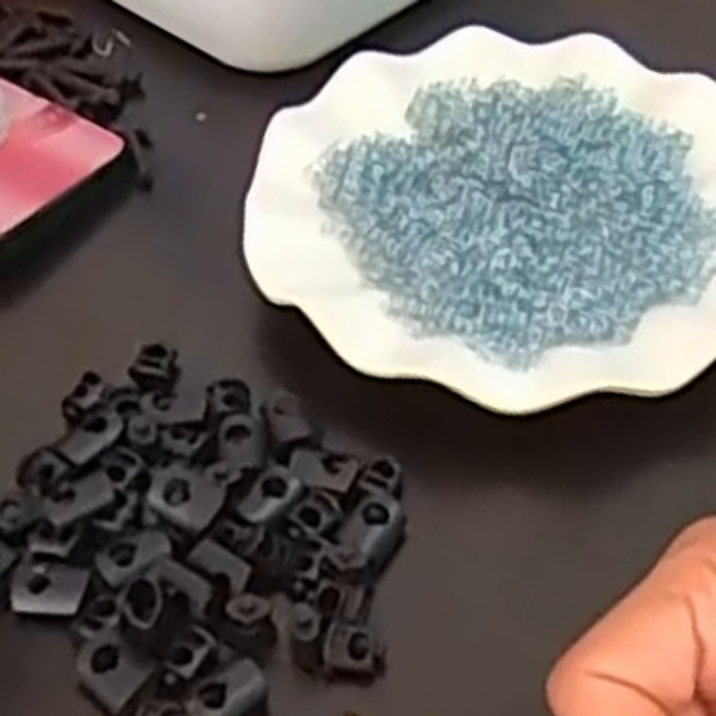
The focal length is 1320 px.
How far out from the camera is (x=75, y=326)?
0.492 meters

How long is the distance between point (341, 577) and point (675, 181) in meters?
0.191

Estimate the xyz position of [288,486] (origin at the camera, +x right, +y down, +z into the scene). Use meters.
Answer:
(-0.019, 0.036, 0.386)

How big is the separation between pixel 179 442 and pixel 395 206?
0.366ft

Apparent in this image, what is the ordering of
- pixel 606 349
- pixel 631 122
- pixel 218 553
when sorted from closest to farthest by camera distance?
pixel 218 553
pixel 606 349
pixel 631 122

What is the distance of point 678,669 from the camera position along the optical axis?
269mm

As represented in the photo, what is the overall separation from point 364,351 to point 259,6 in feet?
0.641

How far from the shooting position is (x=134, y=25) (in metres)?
0.551

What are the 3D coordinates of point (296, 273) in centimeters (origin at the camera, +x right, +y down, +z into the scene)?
(-2.0, -2.8, 42.7)

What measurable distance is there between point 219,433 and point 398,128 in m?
0.147

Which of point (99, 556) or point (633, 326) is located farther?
point (633, 326)

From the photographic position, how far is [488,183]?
0.450 m

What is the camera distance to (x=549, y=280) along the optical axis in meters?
0.423

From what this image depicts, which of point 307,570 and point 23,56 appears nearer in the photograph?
point 307,570

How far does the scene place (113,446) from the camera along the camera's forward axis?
39.8cm

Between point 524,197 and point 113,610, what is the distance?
190mm

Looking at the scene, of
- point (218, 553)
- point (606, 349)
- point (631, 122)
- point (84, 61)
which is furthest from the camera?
point (84, 61)

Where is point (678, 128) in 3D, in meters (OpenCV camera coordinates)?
(0.117, -0.084, 0.469)

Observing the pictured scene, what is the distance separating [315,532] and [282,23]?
0.822ft

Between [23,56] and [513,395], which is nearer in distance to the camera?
[513,395]

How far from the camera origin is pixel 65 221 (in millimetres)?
485

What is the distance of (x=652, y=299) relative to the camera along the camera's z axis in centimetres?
42.4

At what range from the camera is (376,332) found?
0.415 metres
